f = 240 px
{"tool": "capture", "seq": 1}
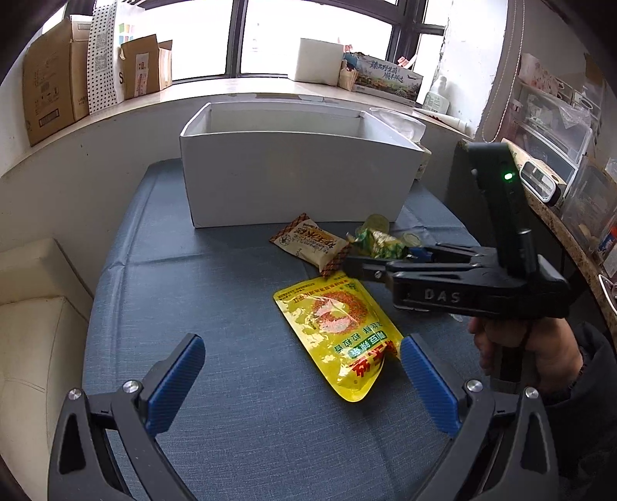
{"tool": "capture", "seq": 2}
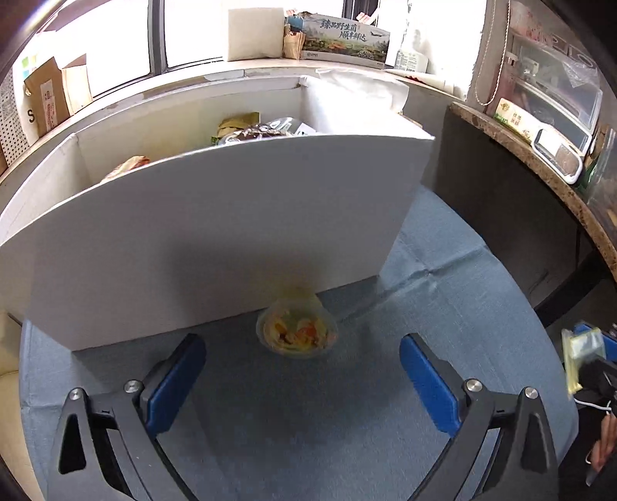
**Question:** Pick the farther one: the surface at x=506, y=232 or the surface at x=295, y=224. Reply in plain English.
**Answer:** The farther one is the surface at x=506, y=232.

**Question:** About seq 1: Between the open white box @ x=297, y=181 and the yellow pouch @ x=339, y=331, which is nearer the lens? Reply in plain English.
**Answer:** The yellow pouch is closer to the camera.

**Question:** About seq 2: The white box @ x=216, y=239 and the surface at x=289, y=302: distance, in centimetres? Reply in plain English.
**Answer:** I get 7.5 cm.

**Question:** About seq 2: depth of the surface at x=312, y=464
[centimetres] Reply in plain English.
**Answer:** Roughly 10.4 cm from the viewpoint.

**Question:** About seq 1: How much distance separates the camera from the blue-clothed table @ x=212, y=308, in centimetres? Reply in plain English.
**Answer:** Estimated at 20.6 cm.

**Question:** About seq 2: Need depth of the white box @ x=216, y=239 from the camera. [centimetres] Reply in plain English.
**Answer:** Somewhere near 10.1 cm.

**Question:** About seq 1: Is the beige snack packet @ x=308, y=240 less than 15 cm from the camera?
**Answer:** no

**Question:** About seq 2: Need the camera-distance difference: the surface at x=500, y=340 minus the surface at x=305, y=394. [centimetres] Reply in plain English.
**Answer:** The surface at x=500, y=340 sits 2.2 cm further back.

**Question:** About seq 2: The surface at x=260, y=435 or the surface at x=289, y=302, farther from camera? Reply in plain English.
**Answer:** The surface at x=289, y=302, by depth.

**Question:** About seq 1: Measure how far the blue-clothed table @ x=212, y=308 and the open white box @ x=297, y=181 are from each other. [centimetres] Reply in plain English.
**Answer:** Looks like 16.3 cm.

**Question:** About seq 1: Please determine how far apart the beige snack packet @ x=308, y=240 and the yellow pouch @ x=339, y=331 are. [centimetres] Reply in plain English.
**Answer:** Approximately 10.8 cm.

